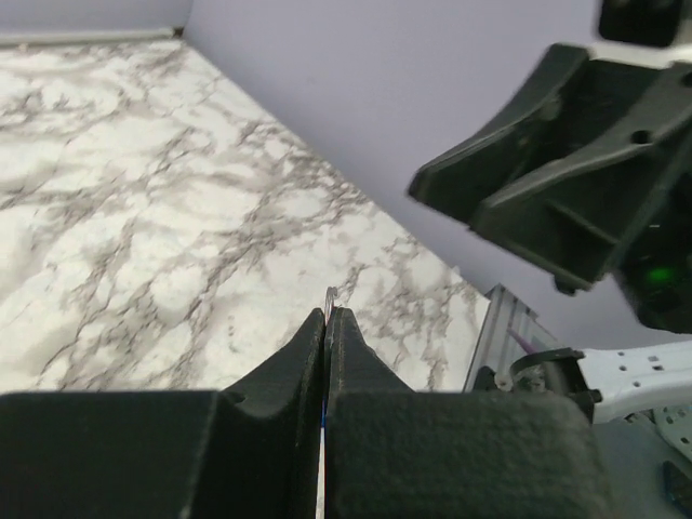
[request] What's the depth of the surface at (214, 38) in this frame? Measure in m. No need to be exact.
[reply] 0.77 meters
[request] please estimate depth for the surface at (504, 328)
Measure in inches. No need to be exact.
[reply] 27 inches
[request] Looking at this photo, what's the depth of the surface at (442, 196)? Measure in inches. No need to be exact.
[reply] 7 inches
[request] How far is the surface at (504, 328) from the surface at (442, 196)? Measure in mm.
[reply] 578 millimeters
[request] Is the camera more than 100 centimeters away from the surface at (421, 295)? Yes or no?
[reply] no
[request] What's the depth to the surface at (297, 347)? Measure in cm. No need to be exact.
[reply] 10 centimeters
